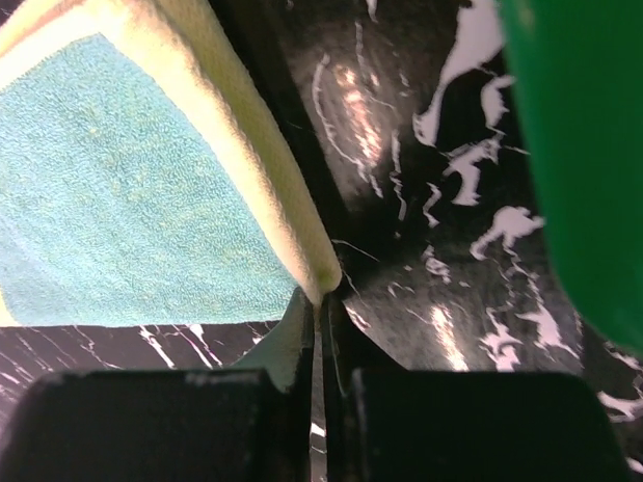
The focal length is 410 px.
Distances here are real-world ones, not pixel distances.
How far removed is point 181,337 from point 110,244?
0.07 meters

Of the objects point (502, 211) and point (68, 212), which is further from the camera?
point (68, 212)

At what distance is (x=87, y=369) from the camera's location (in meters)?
0.31

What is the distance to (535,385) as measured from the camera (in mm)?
33

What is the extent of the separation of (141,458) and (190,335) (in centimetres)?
19.4

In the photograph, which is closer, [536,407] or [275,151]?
[536,407]

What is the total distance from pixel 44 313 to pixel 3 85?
147mm

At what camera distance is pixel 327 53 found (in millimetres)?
99

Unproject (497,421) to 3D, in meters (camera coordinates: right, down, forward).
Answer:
(0.014, 0.014, 0.031)

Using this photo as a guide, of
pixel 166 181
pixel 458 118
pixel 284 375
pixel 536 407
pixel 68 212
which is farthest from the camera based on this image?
pixel 68 212

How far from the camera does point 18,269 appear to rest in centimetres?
21.5

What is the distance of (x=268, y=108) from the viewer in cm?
11.5

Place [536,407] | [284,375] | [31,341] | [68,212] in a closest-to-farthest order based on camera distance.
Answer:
[536,407] → [284,375] → [68,212] → [31,341]

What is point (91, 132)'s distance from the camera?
0.449ft

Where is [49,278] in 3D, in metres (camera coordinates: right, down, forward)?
(-0.142, 0.020, 0.210)

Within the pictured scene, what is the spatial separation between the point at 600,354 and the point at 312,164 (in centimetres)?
10.3

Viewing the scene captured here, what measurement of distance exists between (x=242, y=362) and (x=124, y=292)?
0.14 m

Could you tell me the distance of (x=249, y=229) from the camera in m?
0.14

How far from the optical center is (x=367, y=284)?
0.14 metres

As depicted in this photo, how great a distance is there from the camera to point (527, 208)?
0.10 metres

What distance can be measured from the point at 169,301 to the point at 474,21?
160mm

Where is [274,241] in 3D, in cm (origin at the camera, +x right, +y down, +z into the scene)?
(-1.5, 0.0, 13.0)

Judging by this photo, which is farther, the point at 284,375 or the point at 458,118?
the point at 458,118
